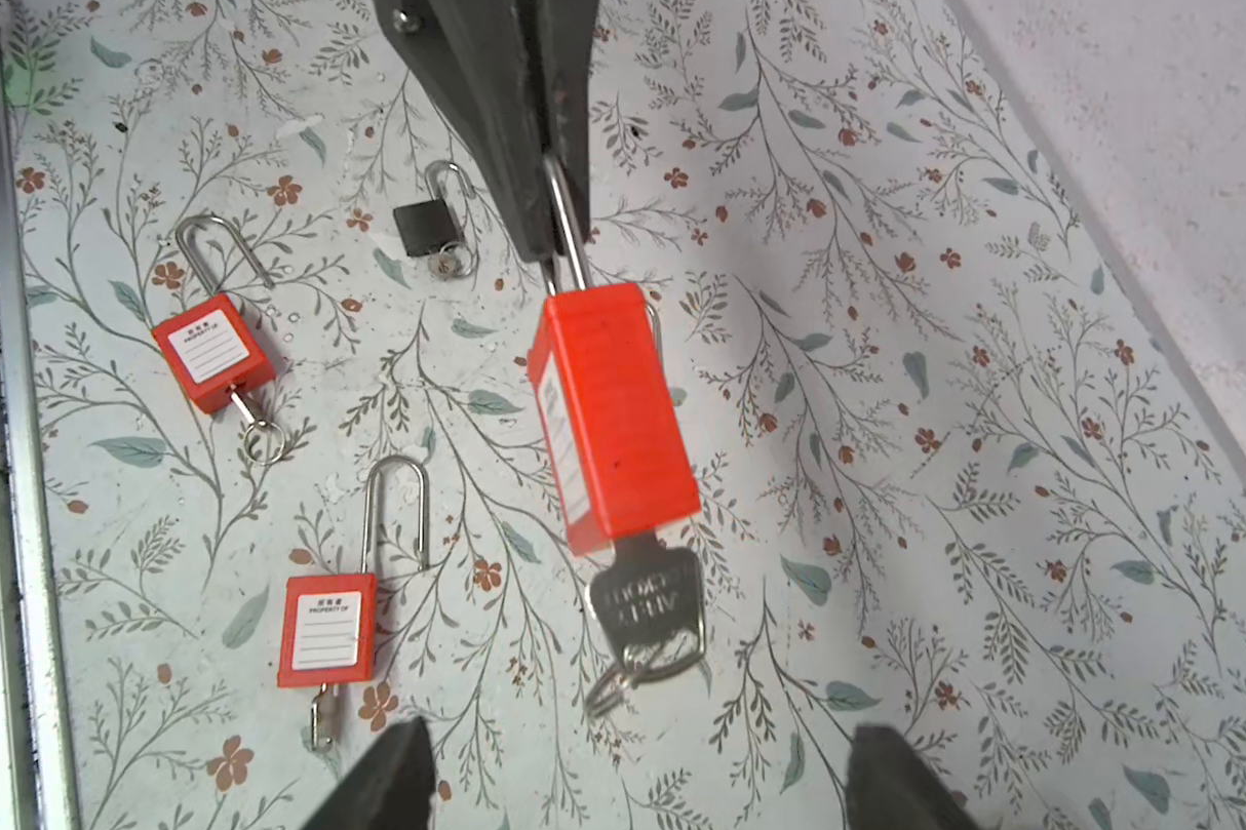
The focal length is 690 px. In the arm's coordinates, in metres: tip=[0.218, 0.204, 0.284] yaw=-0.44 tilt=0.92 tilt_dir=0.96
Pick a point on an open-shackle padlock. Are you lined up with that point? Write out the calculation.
Open-shackle padlock: pixel (332, 605)
Spot straight below the gripper: (512, 725)
Gap right in the picture: about -0.087 m
Gap up in the picture: about 0.049 m
Picture right, in the arm's axes = (cos(yaw), sin(yaw)) = (cos(-0.44), sin(-0.44)) = (0.905, -0.426)
Picture up, in the arm's axes = (-sin(yaw), cos(yaw)) = (0.426, 0.905)
Move = gap right * picture right + gap up * picture up = -0.087 * (0.905, -0.426) + 0.049 * (0.426, 0.905) = (-0.058, 0.081) m
Target = tip + move = (0.218, 0.204) + (-0.058, 0.081) = (0.160, 0.285) m
Distance to move = sqrt((-0.058)^2 + 0.081^2) = 0.100 m
Lined up (within 0.02 m)? 0.100 >= 0.02, so no
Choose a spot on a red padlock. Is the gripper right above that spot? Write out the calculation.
Red padlock: pixel (625, 481)
Spot straight below the gripper: (512, 725)
Gap right in the picture: about 0.002 m
Gap up in the picture: about 0.042 m
Picture right, in the arm's axes = (cos(yaw), sin(yaw)) = (cos(-0.44), sin(-0.44)) = (0.905, -0.426)
Picture up, in the arm's axes = (-sin(yaw), cos(yaw)) = (0.426, 0.905)
Move = gap right * picture right + gap up * picture up = 0.002 * (0.905, -0.426) + 0.042 * (0.426, 0.905) = (0.020, 0.037) m
Target = tip + move = (0.218, 0.204) + (0.020, 0.037) = (0.238, 0.241) m
Distance to move = sqrt(0.020^2 + 0.037^2) = 0.042 m
Lined up (within 0.02 m)? 0.042 >= 0.02, so no
